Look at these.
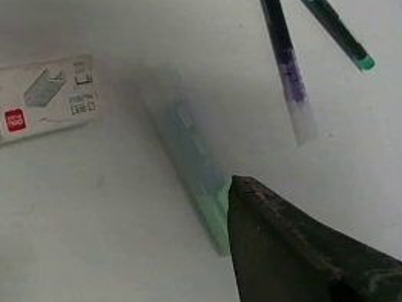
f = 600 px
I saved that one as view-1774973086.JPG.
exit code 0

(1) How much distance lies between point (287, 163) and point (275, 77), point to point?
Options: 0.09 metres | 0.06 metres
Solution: 0.06 metres
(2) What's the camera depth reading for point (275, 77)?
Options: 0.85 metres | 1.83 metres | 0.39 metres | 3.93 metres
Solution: 0.39 metres
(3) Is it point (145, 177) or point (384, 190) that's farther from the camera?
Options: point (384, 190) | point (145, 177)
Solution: point (384, 190)
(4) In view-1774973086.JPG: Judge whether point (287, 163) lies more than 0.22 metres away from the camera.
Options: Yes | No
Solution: Yes
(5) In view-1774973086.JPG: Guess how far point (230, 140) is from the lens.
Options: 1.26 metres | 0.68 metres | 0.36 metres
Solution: 0.36 metres
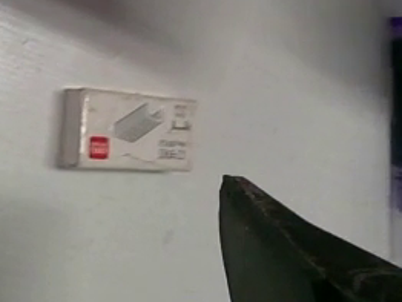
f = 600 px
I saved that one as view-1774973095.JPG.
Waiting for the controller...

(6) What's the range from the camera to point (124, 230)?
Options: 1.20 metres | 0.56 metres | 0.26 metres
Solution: 0.26 metres
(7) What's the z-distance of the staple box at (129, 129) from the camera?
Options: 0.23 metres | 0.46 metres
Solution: 0.23 metres
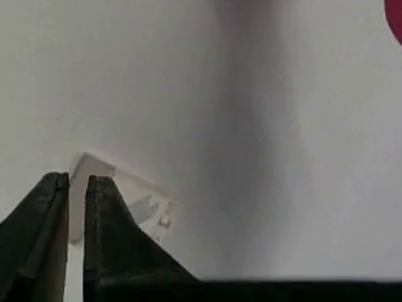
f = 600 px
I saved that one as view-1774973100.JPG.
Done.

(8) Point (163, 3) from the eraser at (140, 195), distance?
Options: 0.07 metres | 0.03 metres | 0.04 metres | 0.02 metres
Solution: 0.07 metres
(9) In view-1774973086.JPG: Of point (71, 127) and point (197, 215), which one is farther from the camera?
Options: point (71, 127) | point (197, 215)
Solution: point (197, 215)
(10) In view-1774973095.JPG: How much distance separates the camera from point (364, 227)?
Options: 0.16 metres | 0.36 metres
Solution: 0.36 metres
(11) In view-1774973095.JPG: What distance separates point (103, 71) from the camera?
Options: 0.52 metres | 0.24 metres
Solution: 0.24 metres
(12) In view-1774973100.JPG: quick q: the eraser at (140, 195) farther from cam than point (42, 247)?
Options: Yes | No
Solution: Yes
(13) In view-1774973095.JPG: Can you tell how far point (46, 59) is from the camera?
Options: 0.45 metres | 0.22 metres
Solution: 0.22 metres
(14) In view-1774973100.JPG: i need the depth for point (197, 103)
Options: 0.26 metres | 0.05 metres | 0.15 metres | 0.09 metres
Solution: 0.26 metres
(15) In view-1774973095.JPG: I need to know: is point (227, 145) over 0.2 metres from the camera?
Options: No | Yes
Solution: Yes
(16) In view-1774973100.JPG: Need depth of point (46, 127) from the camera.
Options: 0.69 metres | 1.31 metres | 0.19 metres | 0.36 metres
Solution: 0.19 metres
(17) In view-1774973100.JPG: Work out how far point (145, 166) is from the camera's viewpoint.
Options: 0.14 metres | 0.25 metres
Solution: 0.25 metres
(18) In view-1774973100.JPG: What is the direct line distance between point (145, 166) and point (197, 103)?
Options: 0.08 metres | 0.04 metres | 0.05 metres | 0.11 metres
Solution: 0.04 metres
